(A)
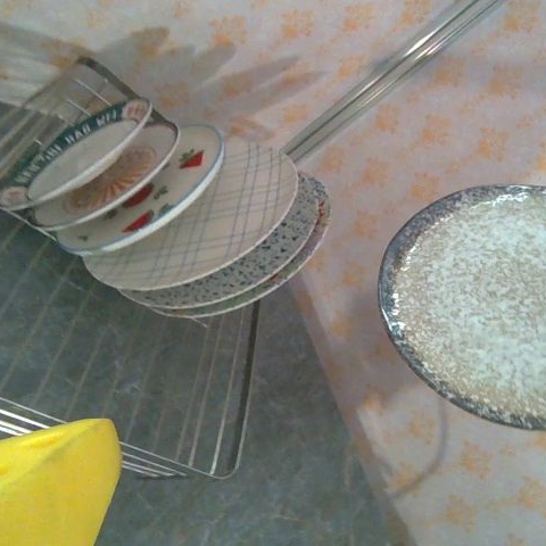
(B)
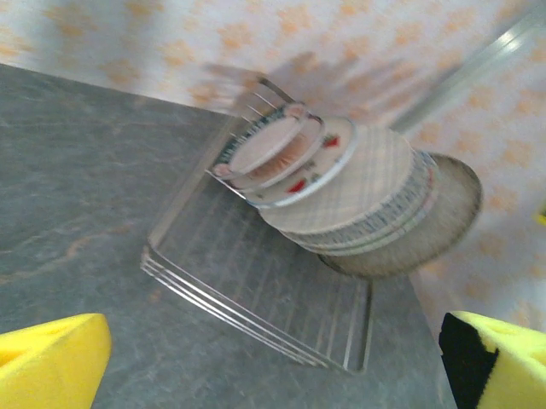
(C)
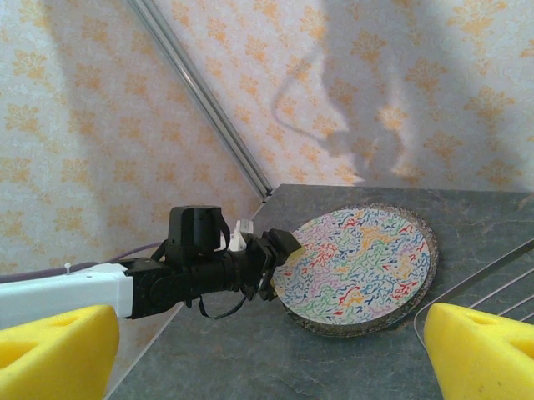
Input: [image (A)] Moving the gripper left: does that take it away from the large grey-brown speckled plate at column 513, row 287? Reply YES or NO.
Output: YES
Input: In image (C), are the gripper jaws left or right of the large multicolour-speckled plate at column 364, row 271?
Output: left
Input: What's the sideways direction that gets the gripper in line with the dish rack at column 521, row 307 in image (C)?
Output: right
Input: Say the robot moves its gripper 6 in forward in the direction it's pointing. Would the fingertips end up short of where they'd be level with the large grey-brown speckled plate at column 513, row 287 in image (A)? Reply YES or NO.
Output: YES
